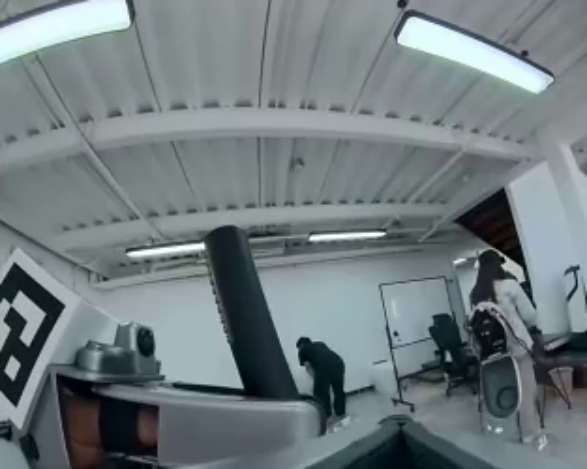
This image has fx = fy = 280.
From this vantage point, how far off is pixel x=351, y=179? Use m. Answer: Close to 3.348 m.
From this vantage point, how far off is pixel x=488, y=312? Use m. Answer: Close to 1.597 m.
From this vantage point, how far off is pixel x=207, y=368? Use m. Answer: Close to 4.473 m.
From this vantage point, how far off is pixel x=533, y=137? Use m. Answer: Close to 2.400 m.
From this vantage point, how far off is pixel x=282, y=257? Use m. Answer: Close to 4.787 m.
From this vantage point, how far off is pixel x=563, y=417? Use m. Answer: Close to 1.289 m.
